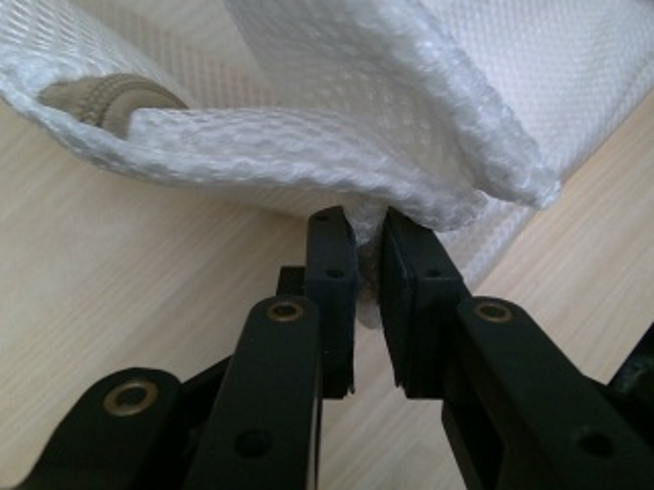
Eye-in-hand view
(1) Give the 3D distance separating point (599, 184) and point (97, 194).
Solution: Roughly 196 millimeters
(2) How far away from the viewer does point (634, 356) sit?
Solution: Roughly 178 millimeters
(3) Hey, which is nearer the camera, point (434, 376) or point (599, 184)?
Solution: Point (434, 376)
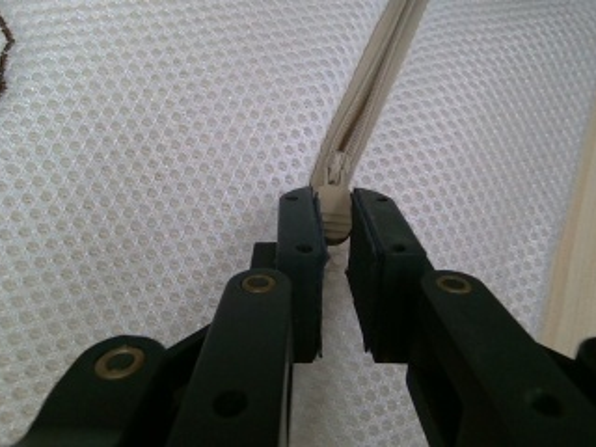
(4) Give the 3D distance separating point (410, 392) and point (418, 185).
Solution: Roughly 77 millimeters
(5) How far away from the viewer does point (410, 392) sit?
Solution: Roughly 78 millimeters
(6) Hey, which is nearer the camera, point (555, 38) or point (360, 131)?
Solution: Point (360, 131)
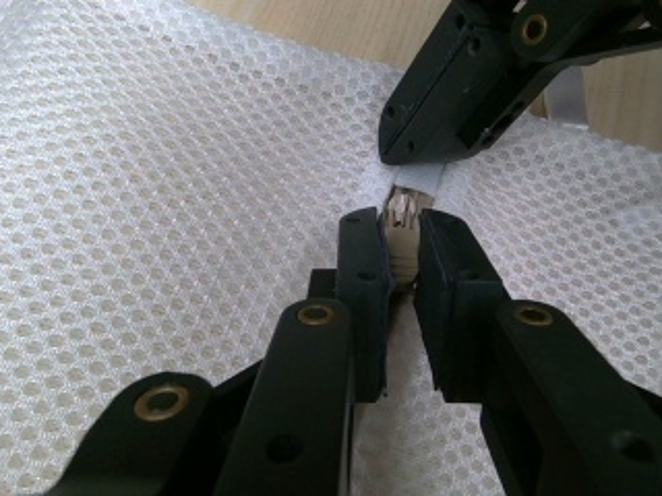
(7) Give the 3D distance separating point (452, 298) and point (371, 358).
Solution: Roughly 17 millimeters
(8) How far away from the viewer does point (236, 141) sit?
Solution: Roughly 125 millimeters
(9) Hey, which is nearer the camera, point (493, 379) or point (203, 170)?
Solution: Point (493, 379)
